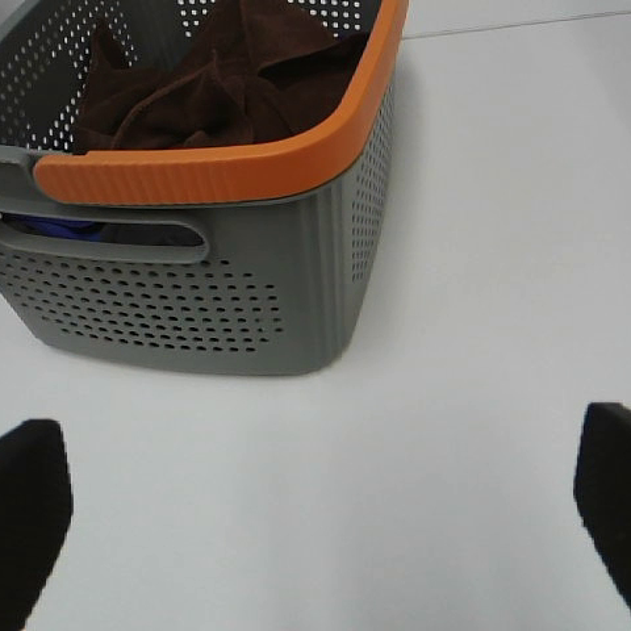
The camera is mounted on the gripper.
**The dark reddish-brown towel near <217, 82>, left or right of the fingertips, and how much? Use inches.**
Approximately 2.5 inches left.

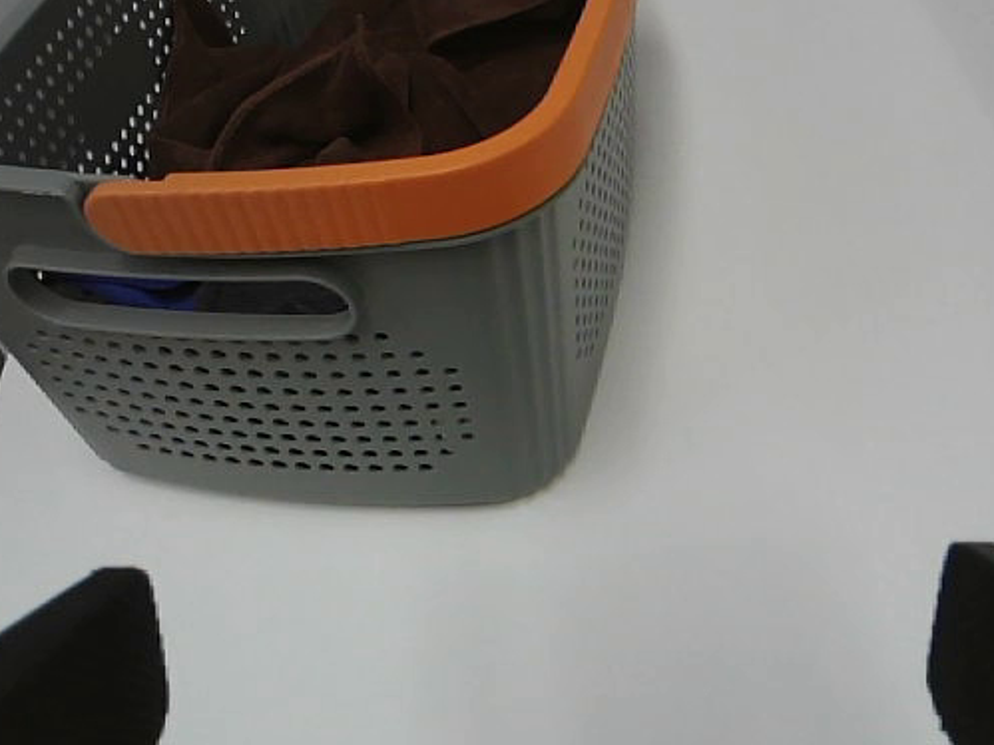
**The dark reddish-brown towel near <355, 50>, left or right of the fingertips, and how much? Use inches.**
Approximately 3.0 inches left.

